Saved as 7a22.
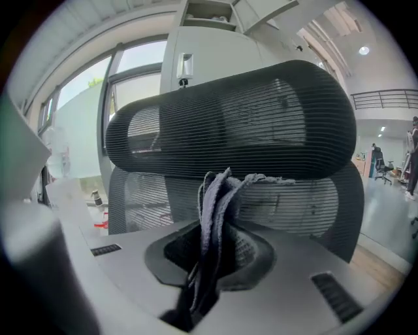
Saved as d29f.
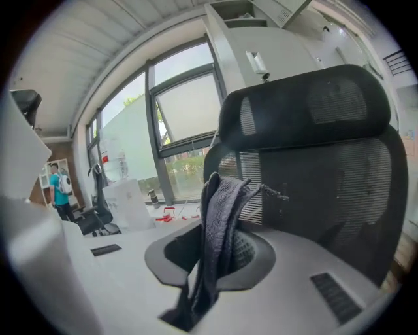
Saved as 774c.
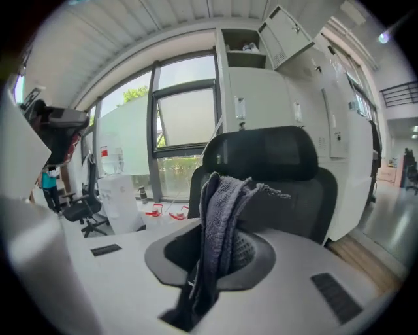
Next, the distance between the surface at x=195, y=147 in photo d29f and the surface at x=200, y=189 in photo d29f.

Just about 52.7cm.

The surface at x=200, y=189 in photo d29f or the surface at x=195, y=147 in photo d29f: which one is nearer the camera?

Looks like the surface at x=195, y=147 in photo d29f.

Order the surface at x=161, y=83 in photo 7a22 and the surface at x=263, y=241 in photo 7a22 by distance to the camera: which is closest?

It's the surface at x=263, y=241 in photo 7a22.

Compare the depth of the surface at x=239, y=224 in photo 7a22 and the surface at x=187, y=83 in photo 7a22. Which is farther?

It would be the surface at x=187, y=83 in photo 7a22.

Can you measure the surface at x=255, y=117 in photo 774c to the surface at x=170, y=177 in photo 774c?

127.8cm

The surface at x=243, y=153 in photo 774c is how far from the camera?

Its depth is about 32.1cm.

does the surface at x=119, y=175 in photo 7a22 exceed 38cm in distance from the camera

No.

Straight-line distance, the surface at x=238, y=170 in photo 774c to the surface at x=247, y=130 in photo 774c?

approx 15.5cm

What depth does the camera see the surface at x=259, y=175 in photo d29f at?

Roughly 20.9cm.

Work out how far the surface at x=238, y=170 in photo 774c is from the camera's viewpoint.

The depth is 33.6cm.

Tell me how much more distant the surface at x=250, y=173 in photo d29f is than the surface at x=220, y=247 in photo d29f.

The surface at x=250, y=173 in photo d29f sits 15.3cm further back.

